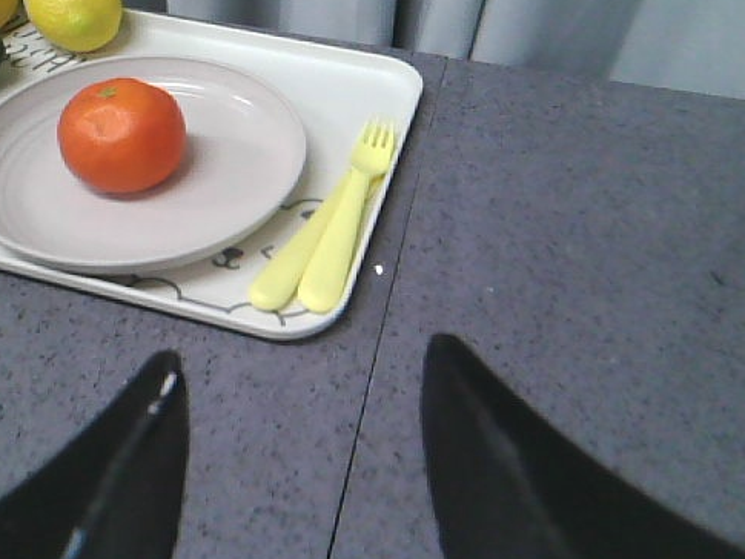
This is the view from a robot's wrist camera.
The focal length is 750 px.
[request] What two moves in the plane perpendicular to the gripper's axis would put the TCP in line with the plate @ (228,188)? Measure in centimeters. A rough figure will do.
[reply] left: 4 centimetres / down: 8 centimetres
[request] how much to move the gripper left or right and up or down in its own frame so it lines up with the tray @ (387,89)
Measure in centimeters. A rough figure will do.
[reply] right: 6 centimetres / down: 5 centimetres
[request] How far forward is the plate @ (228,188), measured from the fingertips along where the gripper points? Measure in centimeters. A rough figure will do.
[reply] 33 centimetres
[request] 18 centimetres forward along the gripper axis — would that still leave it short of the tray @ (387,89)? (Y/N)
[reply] Y
